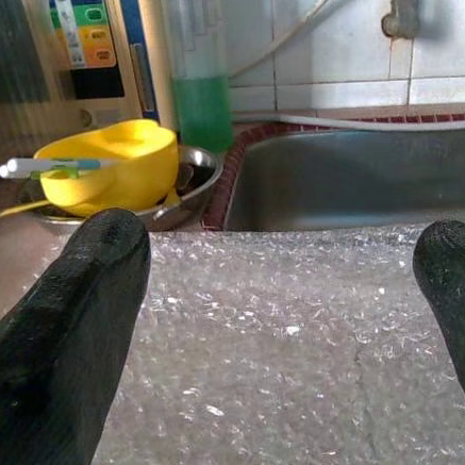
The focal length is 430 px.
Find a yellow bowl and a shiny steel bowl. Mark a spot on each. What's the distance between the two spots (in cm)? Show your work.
Yellow bowl: at (134, 183), depth: about 30.4 cm
Shiny steel bowl: at (161, 217), depth: about 30.3 cm
Gap in the image plane: about 3.1 cm
Depth gap = 30.4 - 30.3 = 0.1 cm
Total distance = sqrt(gap in the image plane^2 + depth gap^2) = sqrt(3.1^2 + 0.1^2) = 3.1 cm
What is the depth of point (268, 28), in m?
0.596
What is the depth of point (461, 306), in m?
0.083
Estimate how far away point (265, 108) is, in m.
0.646
